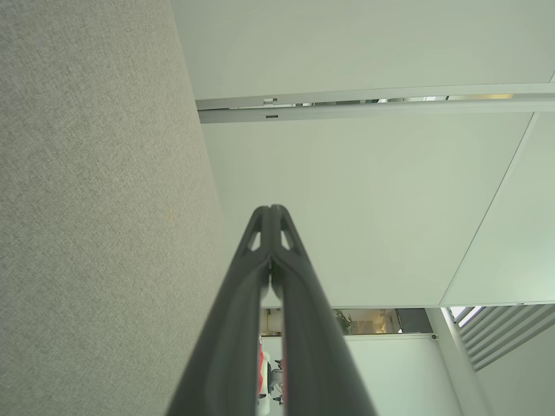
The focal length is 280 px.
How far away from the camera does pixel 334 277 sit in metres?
1.304

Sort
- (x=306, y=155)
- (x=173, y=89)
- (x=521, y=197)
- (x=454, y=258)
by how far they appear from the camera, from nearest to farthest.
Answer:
(x=173, y=89) < (x=306, y=155) < (x=521, y=197) < (x=454, y=258)

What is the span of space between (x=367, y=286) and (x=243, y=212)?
2.350 feet

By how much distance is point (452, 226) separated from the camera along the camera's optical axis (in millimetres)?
1090

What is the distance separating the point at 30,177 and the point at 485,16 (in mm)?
874

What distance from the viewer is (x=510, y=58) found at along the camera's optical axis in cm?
68.4

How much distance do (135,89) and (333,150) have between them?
695 millimetres

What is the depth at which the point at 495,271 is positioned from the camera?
1292 mm

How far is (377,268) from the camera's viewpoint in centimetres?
126.1

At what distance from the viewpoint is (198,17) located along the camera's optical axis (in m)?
0.626

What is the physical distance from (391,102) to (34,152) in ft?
2.650

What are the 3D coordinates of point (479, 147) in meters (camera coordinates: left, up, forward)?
(-0.605, 0.182, 0.865)

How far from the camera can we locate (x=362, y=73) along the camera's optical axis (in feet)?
2.368

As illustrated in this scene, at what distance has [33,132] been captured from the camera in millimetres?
151

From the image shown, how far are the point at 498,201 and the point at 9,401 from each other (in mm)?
1271

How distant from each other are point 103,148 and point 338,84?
26.33 inches

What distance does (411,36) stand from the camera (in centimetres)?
65.9

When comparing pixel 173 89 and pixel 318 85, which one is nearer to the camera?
pixel 173 89

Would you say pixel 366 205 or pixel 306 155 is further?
pixel 366 205

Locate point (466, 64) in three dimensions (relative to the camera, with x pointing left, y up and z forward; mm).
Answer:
(-468, 355, 699)

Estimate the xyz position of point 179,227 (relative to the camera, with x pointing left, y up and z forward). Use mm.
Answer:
(125, -25, 355)

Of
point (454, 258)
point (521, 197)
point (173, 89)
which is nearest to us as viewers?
point (173, 89)

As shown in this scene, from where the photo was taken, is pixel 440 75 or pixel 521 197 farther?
pixel 521 197
